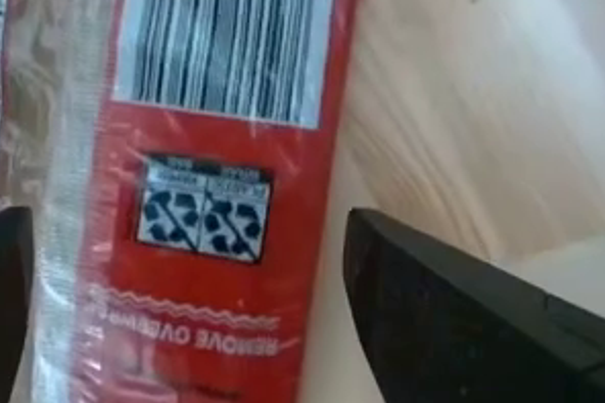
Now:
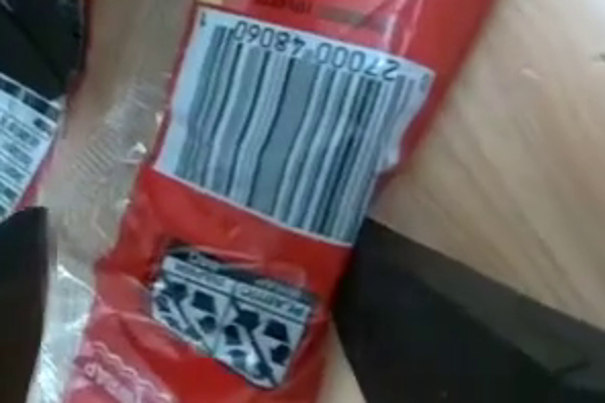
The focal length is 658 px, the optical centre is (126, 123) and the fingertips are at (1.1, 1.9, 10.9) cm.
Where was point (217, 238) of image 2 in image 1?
[185, 144]
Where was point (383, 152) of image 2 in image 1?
[303, 45]
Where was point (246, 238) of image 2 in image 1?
[208, 137]
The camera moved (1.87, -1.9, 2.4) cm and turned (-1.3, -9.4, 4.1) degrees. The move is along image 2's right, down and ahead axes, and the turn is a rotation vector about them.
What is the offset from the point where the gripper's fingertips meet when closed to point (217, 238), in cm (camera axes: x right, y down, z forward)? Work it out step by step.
Same point in image 1: (185, 144)
Lens distortion: small
Without the rotation = (185, 144) rotated by (1.3, 9.4, -4.1) degrees = (297, 121)
Parallax in y = 121 − 238 = -117 px
Pixels from centre = 121 − 123 = -2 px
Depth = (focal length × move down − pixels from centre × move ahead) ÷ parallax = (658 × (-1.9) − (-2) × 2.4) ÷ (-117) = (-1250.2 − (-4.8)) ÷ (-117) = -1245.4 ÷ (-117) = 10.6 cm
Right of the camera = (x − centre x) × depth ÷ focal length = (217 − 126) × 10.6 ÷ 658 = 1.5 cm
Down from the camera = (y − centre y) × depth ÷ focal length = (238 − 123) × 10.6 ÷ 658 = 1.9 cm
From the fingertips = (right, down, depth) − fingertips = (1.5, 1.9, 10.6) − (1.1, 1.9, 10.9) = (0.4, 0.0, -0.3) cm
Between the fingers? yes
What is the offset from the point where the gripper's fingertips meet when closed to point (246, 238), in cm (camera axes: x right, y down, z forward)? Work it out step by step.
Same point in image 1: (208, 137)
Lens distortion: small
Without the rotation = (208, 137) rotated by (1.3, 9.4, -4.1) degrees = (321, 112)
Parallax in y = 112 − 238 = -126 px
Pixels from centre = 112 − 123 = -11 px
Depth = (focal length × move down − pixels from centre × move ahead) ÷ parallax = (658 × (-1.9) − (-11) × 2.4) ÷ (-126) = (-1250.2 − (-26.4)) ÷ (-126) = -1223.8 ÷ (-126) = 9.7 cm
Right of the camera = (x − centre x) × depth ÷ focal length = (246 − 126) × 9.7 ÷ 658 = 1.8 cm
Down from the camera = (y − centre y) × depth ÷ focal length = (238 − 123) × 9.7 ÷ 658 = 1.7 cm
From the fingertips = (right, down, depth) − fingertips = (1.8, 1.7, 9.7) − (1.1, 1.9, 10.9) = (0.7, -0.2, -1.2) cm
Between the fingers? yes
